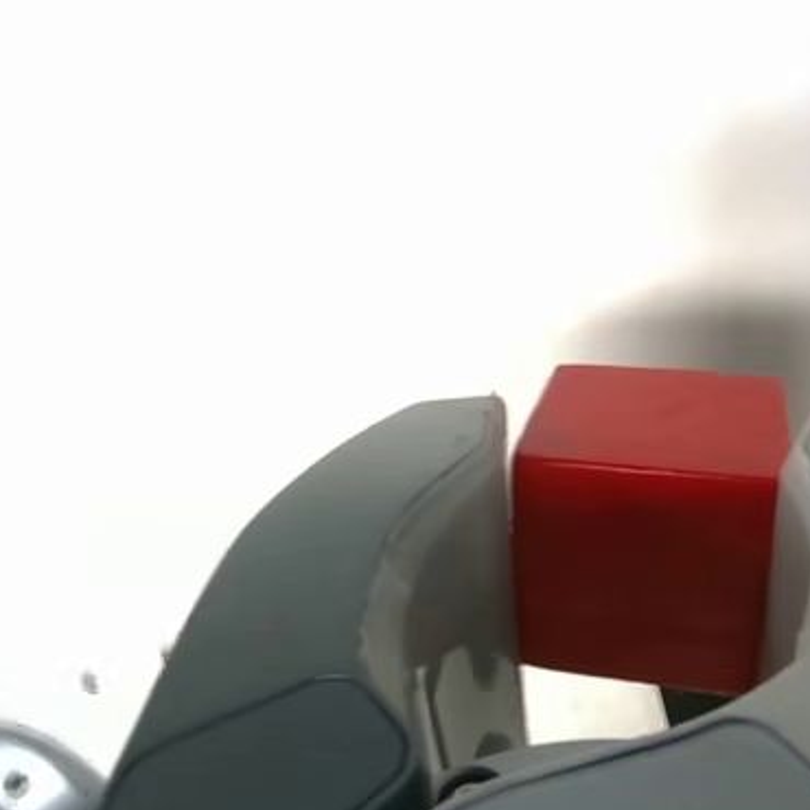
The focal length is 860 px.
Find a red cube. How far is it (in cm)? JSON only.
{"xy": [651, 526], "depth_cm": 11.5}
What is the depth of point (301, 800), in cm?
6.5
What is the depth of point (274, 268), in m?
0.26
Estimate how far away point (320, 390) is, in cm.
27.2
